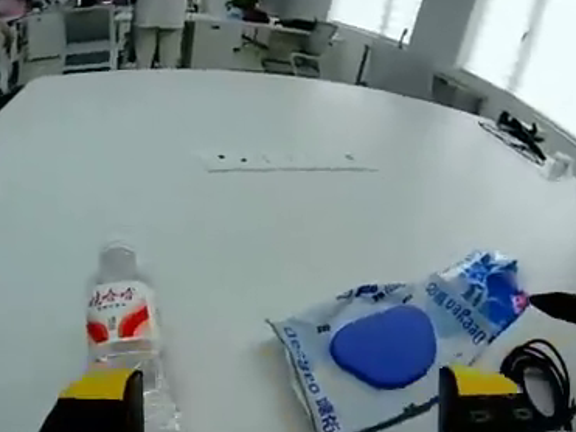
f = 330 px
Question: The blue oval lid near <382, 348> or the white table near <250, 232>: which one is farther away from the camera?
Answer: The white table.

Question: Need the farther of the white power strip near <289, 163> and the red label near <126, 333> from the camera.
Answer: The white power strip.

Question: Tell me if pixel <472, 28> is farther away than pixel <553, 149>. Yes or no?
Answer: Yes.

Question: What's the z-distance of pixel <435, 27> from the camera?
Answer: Approx. 2560 millimeters.

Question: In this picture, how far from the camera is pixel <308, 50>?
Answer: Approx. 3072 millimeters.

